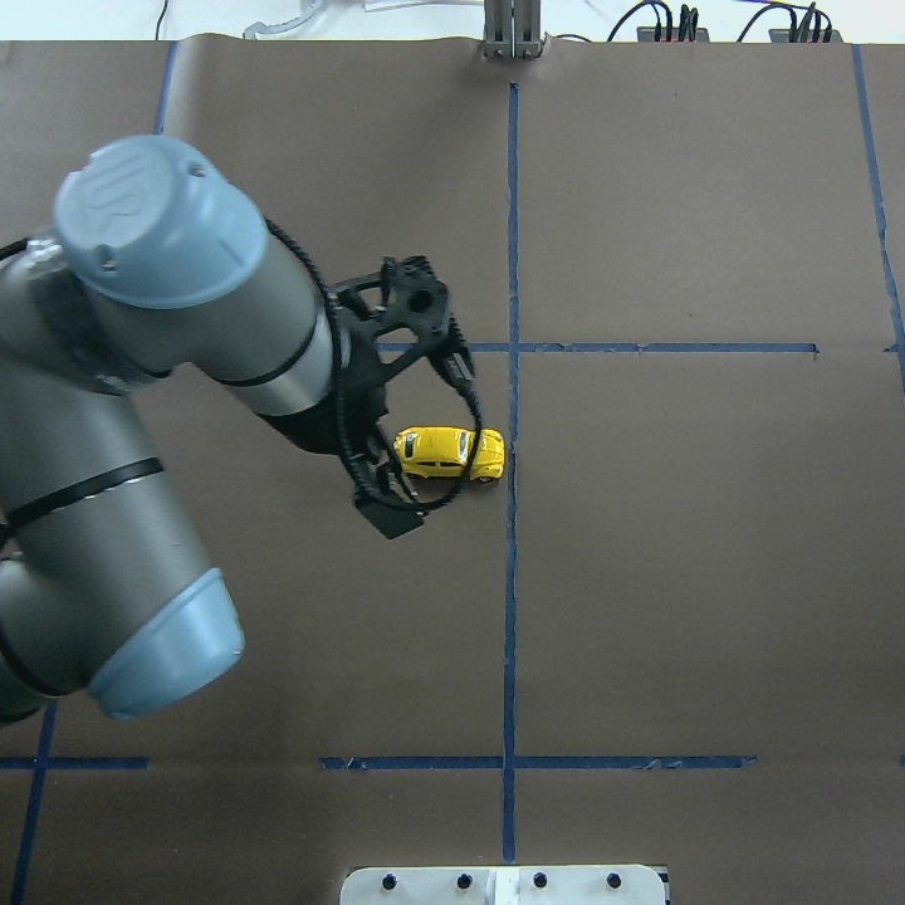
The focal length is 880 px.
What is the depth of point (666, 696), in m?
0.779
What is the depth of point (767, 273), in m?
0.934
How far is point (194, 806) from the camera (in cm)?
74.0
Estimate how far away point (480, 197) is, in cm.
96.9
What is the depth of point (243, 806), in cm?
74.1
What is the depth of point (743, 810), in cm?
74.5
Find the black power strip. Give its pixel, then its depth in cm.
(644, 23), 118.5 cm
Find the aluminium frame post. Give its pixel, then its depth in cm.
(512, 29), 99.1 cm
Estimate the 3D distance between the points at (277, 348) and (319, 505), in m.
0.410
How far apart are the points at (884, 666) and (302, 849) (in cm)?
52.9
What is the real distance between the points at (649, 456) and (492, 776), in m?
0.328
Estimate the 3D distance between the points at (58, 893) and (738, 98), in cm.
103.3
